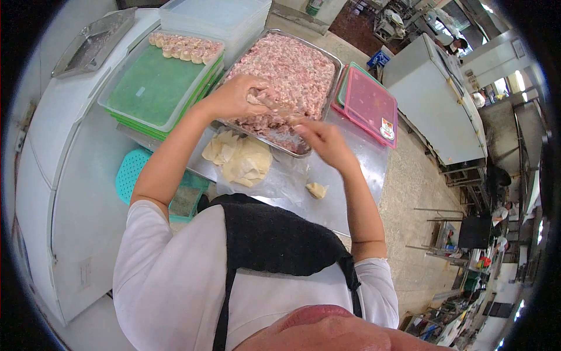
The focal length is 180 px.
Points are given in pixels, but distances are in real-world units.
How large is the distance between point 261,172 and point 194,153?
0.209 meters

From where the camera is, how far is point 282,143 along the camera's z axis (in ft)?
1.720

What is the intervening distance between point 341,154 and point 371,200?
0.119 m

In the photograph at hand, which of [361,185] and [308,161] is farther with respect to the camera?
[308,161]

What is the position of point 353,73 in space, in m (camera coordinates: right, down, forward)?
(0.320, -0.449, 0.633)

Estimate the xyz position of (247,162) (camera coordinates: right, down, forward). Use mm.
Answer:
(-88, -42, 480)

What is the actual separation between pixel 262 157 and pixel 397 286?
100.25 inches

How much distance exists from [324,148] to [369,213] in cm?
16.6

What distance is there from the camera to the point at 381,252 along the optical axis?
32.3 cm

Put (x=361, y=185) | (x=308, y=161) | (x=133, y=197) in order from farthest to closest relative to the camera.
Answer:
1. (x=308, y=161)
2. (x=361, y=185)
3. (x=133, y=197)

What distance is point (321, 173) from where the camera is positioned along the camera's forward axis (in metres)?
0.584

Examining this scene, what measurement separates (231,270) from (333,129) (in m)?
0.273

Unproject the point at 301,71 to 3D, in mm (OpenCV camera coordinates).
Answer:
(73, -359, 530)

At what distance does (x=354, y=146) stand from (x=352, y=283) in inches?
20.24

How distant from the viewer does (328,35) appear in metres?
1.860

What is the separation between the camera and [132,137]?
444 millimetres

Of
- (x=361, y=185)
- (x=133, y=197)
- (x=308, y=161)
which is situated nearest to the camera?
(x=133, y=197)

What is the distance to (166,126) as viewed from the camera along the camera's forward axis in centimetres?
32.0

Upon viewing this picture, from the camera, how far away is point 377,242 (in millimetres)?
347

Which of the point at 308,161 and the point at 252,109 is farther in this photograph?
the point at 308,161

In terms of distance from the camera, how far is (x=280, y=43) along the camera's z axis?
52.9cm

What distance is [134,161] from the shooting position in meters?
0.629
